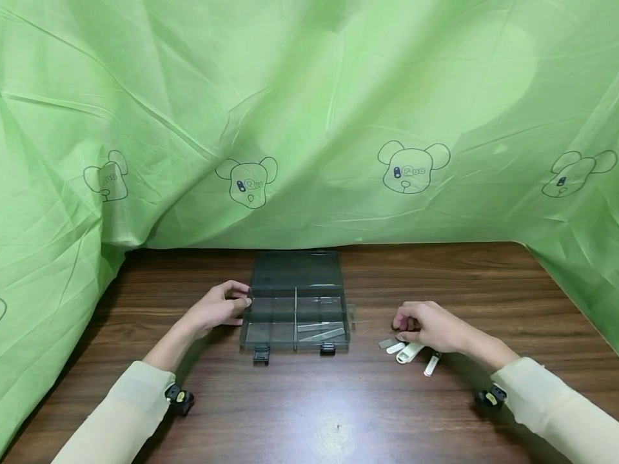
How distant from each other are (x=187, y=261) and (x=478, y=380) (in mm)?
661

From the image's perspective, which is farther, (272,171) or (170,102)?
(272,171)

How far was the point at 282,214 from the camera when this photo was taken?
616mm

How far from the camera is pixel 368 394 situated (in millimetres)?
489

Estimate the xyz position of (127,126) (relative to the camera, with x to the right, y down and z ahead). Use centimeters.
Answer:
(-29.6, -19.1, 48.0)

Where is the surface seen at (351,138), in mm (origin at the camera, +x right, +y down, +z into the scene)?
(69, -169, 489)

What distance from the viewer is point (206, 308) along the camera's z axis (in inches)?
19.14

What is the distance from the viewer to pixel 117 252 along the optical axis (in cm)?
67.8

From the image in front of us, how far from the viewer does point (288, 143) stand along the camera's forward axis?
49.5 centimetres

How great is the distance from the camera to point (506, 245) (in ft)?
2.518

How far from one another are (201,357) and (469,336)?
450 mm

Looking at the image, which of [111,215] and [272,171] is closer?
[272,171]

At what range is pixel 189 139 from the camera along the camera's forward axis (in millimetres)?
466

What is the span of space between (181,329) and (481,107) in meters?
0.595

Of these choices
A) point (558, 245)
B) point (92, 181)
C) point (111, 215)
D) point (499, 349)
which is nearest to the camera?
point (499, 349)

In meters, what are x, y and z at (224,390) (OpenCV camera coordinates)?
(-0.142, 0.294, 0.500)

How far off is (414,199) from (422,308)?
9.13 inches

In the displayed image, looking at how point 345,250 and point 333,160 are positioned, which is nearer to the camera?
point 333,160

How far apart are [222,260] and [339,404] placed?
0.454 meters

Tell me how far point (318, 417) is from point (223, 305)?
0.798 feet

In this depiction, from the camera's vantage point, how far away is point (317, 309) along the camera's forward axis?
2.007 feet

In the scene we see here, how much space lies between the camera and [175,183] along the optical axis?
1.685 ft

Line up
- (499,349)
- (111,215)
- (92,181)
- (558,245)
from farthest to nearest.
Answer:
1. (558,245)
2. (111,215)
3. (92,181)
4. (499,349)
